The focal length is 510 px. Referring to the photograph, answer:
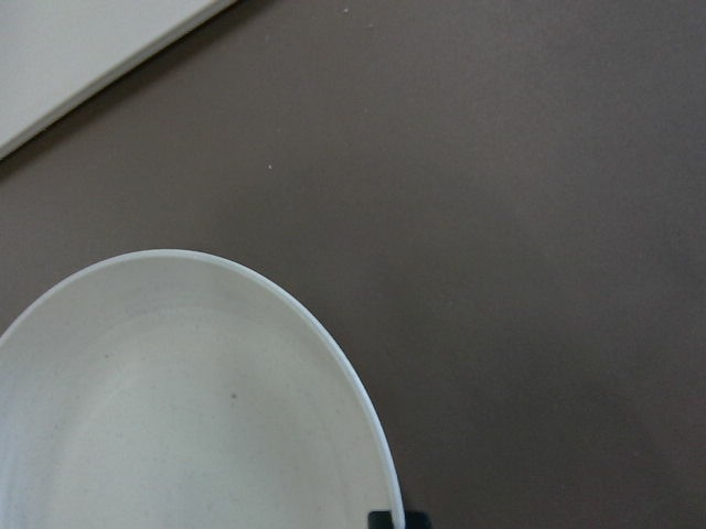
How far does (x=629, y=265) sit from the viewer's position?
0.186 meters

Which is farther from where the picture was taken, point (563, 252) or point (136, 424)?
point (136, 424)

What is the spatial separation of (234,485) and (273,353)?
5.4 centimetres

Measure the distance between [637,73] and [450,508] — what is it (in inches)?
7.17

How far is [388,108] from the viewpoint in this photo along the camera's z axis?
235 mm

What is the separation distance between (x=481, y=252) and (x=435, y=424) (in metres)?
0.070

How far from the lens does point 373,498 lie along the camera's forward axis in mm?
174

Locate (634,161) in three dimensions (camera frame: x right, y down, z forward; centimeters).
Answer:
(10.6, -3.8, 19.2)

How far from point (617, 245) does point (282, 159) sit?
0.152 m

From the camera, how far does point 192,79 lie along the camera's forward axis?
282mm

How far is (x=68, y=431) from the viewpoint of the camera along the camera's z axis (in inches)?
8.70

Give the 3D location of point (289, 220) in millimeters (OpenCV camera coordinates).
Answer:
(-31, -20, 241)

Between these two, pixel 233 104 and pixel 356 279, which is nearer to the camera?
pixel 356 279

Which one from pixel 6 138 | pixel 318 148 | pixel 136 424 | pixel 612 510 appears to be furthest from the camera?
pixel 6 138

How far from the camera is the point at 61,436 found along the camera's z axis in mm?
221

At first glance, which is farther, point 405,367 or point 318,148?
point 318,148

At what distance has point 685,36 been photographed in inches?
7.68

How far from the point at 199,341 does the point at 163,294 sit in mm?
24

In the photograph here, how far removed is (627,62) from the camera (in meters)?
0.201

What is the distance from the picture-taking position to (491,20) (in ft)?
0.741

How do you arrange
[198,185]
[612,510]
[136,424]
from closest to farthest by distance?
[612,510] < [136,424] < [198,185]

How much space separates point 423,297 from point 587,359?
2.56 inches

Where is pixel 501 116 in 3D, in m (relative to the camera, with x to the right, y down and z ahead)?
(0.062, -0.062, 0.215)
